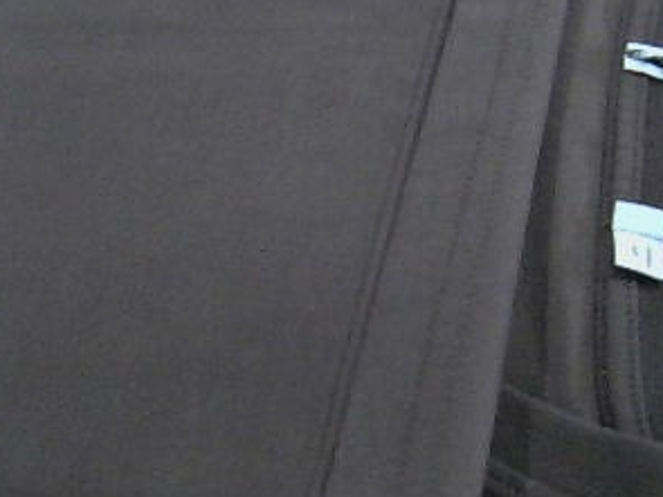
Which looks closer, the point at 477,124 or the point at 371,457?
the point at 371,457

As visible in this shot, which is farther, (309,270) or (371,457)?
(309,270)

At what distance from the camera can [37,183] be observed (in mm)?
255

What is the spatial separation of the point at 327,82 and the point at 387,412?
0.304 feet

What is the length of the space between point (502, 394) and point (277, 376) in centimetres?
4.9

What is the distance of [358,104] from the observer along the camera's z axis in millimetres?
267

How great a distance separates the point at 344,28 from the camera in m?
0.280

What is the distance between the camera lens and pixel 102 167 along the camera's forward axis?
0.257m

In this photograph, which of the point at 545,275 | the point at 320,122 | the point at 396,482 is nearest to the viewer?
the point at 396,482

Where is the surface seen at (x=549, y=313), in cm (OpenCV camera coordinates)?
(4.9, 1.5, 23.7)

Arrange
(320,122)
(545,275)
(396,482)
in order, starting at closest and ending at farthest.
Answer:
(396,482), (545,275), (320,122)

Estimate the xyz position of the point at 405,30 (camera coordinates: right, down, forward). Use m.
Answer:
(0.020, -0.058, 0.280)

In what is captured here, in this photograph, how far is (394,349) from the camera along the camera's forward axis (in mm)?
231

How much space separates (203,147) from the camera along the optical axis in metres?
0.260

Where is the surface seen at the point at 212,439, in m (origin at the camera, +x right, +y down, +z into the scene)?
(-0.026, 0.041, 0.221)

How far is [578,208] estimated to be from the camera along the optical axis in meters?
0.250

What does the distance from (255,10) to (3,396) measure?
0.124 metres

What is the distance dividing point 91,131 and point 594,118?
12.6cm

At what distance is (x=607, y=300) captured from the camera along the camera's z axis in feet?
0.779

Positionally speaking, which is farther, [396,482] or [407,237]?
[407,237]

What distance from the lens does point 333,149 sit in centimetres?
26.0

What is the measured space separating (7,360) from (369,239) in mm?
88

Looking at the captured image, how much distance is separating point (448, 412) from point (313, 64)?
0.336 feet
